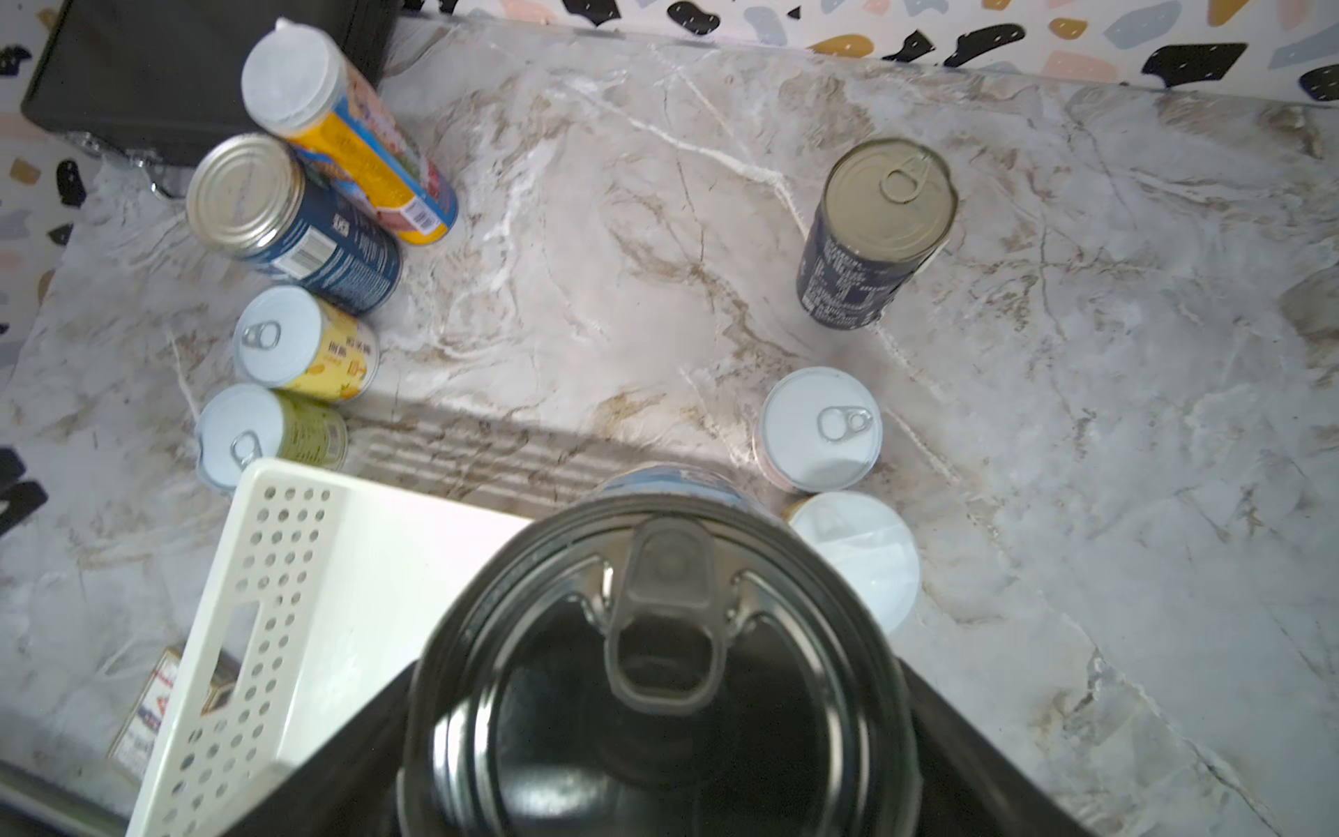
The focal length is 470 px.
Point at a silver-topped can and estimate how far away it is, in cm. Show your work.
Location: (886, 213)
Edges: (815, 213), (932, 257)
Apparent size = √((932 - 815)² + (257 - 213)²) = 125 px
Actual size ≈ 6.9 cm
Depth = focal length × actual size / apparent size = 470 × 6.9 / 125 = 25.9 cm
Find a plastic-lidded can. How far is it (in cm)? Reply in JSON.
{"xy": [309, 97], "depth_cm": 28.8}
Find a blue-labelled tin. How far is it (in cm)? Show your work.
Location: (272, 216)
Edges: (272, 275), (320, 179)
Apparent size = √((320 - 272)² + (275 - 179)²) = 107 px
Actual size ≈ 7.3 cm
Depth = focal length × actual size / apparent size = 470 × 7.3 / 107 = 32.1 cm
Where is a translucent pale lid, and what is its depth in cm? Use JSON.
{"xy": [281, 326], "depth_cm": 35.9}
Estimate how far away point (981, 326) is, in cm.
35.4
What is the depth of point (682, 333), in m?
0.38
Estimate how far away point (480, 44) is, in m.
0.46
